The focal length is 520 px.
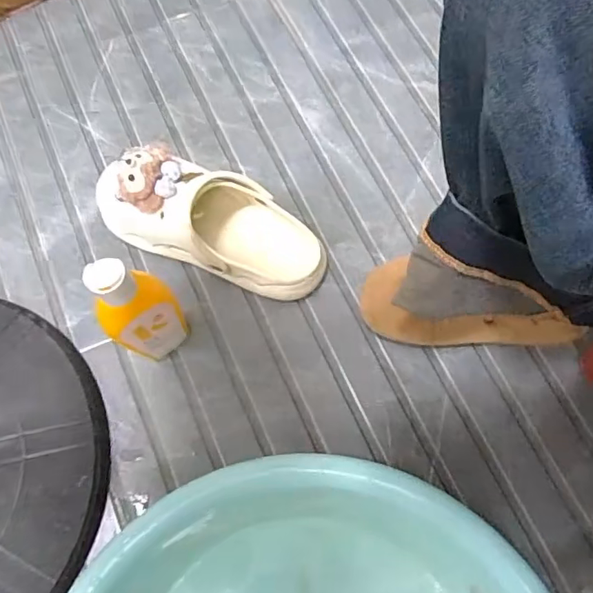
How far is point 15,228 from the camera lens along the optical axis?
1.977 ft

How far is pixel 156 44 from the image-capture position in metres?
0.697

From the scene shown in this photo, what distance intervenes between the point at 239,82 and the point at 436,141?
26.8cm

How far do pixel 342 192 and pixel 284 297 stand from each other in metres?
0.160

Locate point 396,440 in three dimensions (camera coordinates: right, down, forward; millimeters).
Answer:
(102, 146, 525)

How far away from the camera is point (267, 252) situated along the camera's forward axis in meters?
0.553

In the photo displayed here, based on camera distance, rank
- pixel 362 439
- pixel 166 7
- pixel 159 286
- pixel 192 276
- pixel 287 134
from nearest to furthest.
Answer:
1. pixel 159 286
2. pixel 362 439
3. pixel 192 276
4. pixel 287 134
5. pixel 166 7

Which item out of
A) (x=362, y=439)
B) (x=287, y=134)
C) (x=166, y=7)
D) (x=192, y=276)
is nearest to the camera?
(x=362, y=439)

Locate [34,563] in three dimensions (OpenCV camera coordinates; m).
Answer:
(-0.233, 0.238, 0.461)

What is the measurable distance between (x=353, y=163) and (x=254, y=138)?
128 millimetres

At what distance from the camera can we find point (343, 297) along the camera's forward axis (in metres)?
0.577

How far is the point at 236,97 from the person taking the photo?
2.216 ft

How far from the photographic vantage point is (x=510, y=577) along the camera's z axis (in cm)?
36.9

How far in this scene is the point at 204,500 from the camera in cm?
38.5

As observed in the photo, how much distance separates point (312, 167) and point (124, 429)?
0.370m

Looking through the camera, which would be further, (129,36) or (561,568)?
(129,36)

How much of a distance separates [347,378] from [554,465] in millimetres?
226

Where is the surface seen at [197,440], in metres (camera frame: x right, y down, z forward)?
(-0.100, 0.146, 0.525)

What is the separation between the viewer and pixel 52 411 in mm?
507

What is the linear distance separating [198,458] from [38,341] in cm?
20.5

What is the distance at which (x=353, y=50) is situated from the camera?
698 millimetres

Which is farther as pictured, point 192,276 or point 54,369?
point 192,276

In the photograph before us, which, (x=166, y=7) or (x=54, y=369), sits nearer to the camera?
(x=54, y=369)
